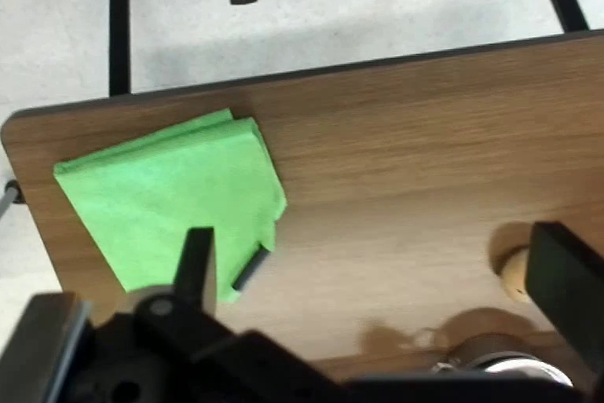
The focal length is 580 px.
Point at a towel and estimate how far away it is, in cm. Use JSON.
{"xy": [168, 206], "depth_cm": 44.3}
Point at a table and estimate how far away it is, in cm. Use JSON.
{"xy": [402, 134], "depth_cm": 42.9}
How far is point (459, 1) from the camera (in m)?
1.027
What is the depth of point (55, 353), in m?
0.098
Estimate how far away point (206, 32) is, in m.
1.048
